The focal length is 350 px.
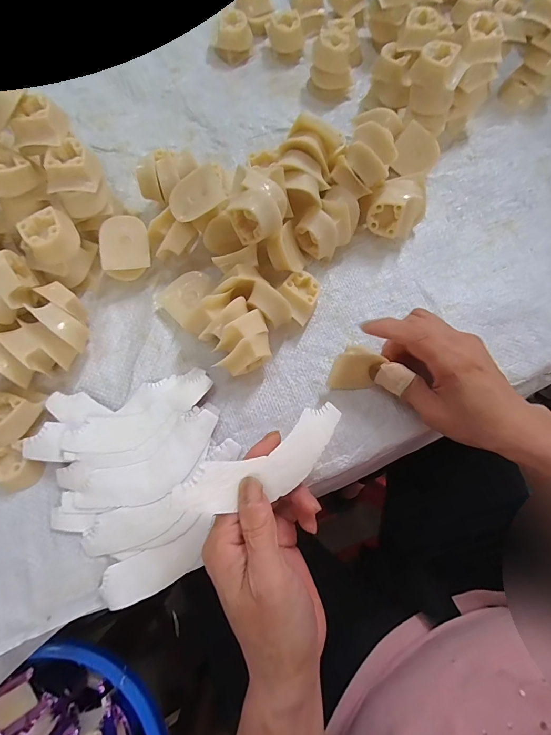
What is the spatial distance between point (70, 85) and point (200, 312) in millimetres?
349

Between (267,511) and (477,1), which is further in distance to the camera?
(477,1)

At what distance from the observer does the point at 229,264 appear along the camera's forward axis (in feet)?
0.958

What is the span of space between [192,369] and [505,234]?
1.062ft

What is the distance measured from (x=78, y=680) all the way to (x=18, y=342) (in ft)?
1.143

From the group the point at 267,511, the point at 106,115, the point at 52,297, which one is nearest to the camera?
the point at 267,511

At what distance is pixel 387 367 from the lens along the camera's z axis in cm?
26.5

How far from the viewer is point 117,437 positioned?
0.891 feet

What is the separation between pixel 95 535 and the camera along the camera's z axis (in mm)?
254

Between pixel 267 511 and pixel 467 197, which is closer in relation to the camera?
pixel 267 511

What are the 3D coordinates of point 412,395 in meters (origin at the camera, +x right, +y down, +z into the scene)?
(0.101, 0.021, 0.257)

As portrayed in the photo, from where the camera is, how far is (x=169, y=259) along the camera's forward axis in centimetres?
33.4

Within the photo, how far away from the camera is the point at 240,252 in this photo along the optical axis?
0.955ft

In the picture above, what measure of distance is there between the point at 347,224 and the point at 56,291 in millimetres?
243

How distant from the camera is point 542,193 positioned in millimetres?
344

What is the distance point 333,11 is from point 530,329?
43.8 centimetres

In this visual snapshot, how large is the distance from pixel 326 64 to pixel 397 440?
386 mm

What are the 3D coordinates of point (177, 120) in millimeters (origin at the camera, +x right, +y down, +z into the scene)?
(-105, -267, 381)

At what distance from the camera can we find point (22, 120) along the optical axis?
26.6cm

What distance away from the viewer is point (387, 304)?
31.7 centimetres

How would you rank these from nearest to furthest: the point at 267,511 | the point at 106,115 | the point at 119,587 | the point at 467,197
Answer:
the point at 267,511, the point at 119,587, the point at 467,197, the point at 106,115

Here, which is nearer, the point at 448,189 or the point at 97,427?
the point at 97,427

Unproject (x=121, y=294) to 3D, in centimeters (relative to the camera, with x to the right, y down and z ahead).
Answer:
(-14.1, -6.7, 32.3)
